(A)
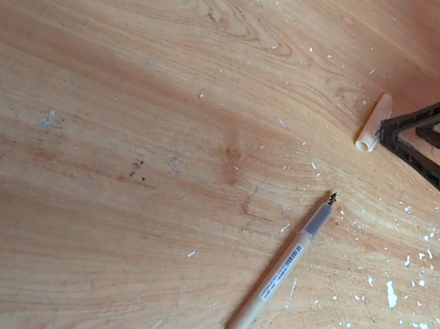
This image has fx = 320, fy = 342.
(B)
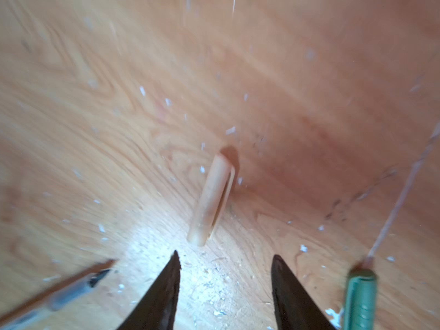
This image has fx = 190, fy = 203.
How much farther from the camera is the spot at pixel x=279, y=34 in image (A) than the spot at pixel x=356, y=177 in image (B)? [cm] 14.2 centimetres.
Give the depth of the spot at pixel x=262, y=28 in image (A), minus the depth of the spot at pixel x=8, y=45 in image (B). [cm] 13.7 centimetres.
